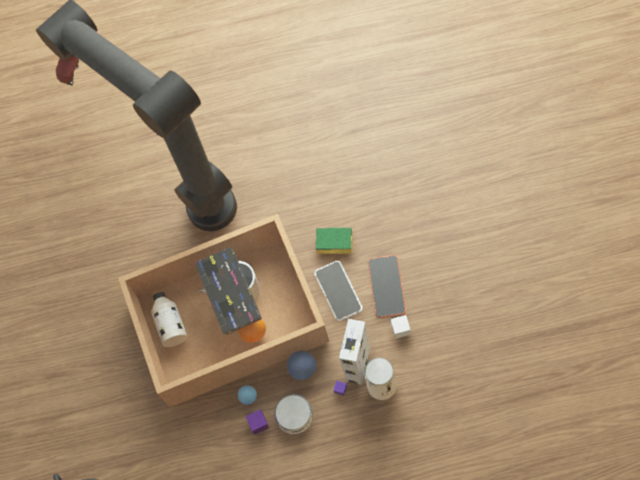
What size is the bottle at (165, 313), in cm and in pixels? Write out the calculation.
True size ≈ 13.1 cm
Edges: (158, 293), (176, 344)
Apparent size = √((176 − 158)² + (344 − 293)²) = 54 px
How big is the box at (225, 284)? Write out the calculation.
True size ≈ 18.0 cm
Edges: (213, 255), (243, 327)
Apparent size = √((243 − 213)² + (327 − 255)²) = 78 px
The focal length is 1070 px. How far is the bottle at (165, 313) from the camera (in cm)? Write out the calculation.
Depth = focal length × true size ÷ apparent size = 1070 × 13.1 ÷ 54 = 259.6 cm
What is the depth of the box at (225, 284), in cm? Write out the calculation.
Depth = focal length × true size ÷ apparent size = 1070 × 18.0 ÷ 78 = 246.9 cm
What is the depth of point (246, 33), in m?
2.868
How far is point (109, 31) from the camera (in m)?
2.917
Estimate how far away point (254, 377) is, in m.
2.485
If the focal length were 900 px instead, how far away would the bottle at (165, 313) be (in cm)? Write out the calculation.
Depth = focal length × true size ÷ apparent size = 900 × 13.1 ÷ 54 = 218.3 cm
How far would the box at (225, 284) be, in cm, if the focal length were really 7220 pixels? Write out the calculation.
Depth = focal length × true size ÷ apparent size = 7220 × 18.0 ÷ 78 = 1666.2 cm
